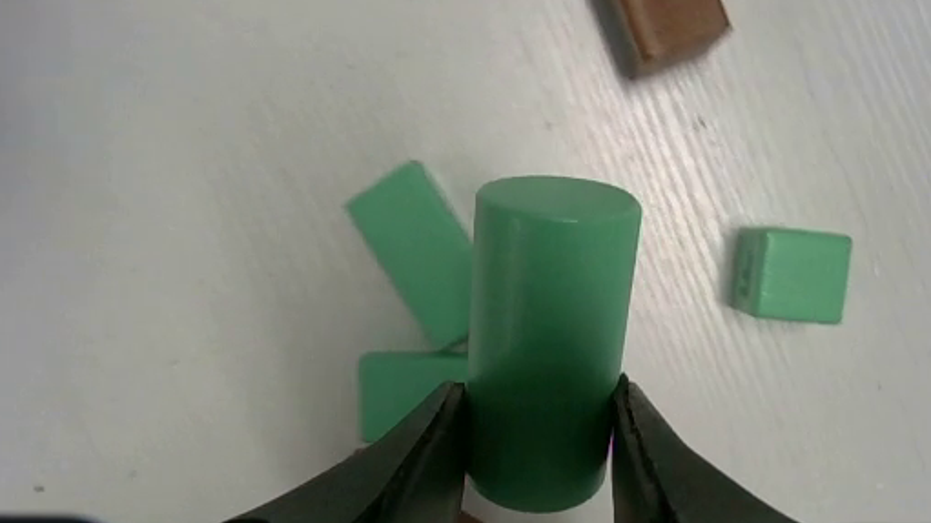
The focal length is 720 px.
Query: If an object sitting exactly at the photo's centre swapped places with the green cube @ 791,272, which way would that object move, left or right?
Result: Right.
Query: A list sorted from nearest to farthest from the camera puts the green rectangular block @ 401,217 before the green cylinder @ 556,237. Is that order wrong or correct?
Result: Wrong.
Query: In a swap of the green rectangular block @ 401,217 and the green cylinder @ 556,237, is the green rectangular block @ 401,217's trip across the image toward the right or left?
Result: Right.
Query: After the wrist spins the camera half a turn around its viewing axis, where would the green rectangular block @ 401,217 be relative to the green cube @ 791,272: left or right?
Result: Right.
Query: In a re-render with exponential distance fog, which would show weaker contrast, the green cylinder @ 556,237 or the green rectangular block @ 401,217?
Result: The green rectangular block.
